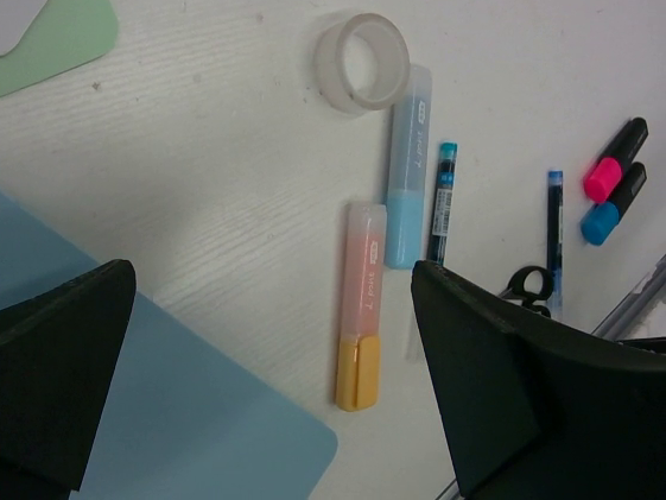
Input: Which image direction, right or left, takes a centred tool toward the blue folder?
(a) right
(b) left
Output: (b) left
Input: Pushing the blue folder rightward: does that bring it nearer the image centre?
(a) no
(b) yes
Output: (b) yes
